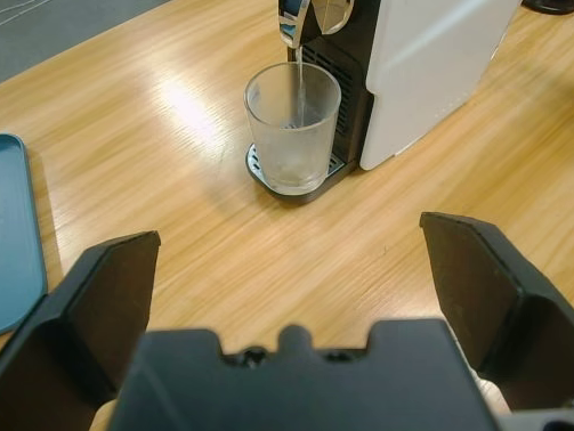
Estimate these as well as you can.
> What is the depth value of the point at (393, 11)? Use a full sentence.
Along the camera's viewing axis, the point at (393, 11) is 219 millimetres out.
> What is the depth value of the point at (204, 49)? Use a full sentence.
Along the camera's viewing axis, the point at (204, 49) is 479 millimetres out.
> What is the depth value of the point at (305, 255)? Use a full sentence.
Along the camera's viewing axis, the point at (305, 255) is 312 millimetres out.
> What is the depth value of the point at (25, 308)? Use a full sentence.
Along the camera's viewing axis, the point at (25, 308) is 288 millimetres out.
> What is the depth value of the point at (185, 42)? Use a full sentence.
Along the camera's viewing axis, the point at (185, 42) is 488 millimetres out.
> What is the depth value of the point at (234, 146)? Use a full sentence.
Along the camera's viewing axis, the point at (234, 146) is 387 millimetres out.
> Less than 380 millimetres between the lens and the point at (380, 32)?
yes
